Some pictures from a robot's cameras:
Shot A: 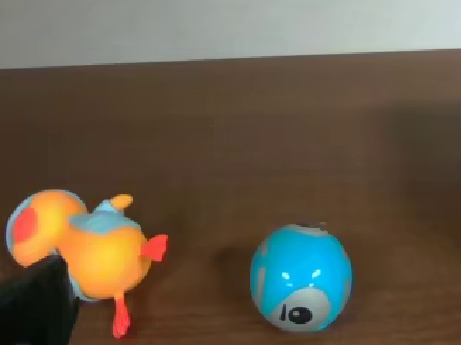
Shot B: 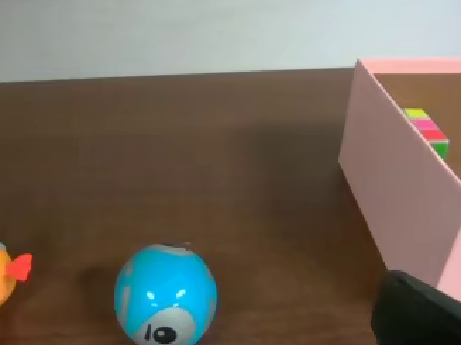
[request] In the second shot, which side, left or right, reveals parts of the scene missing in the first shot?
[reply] Right.
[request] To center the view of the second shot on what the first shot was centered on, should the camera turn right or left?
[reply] Left.
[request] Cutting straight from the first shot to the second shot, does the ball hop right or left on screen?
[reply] Left.
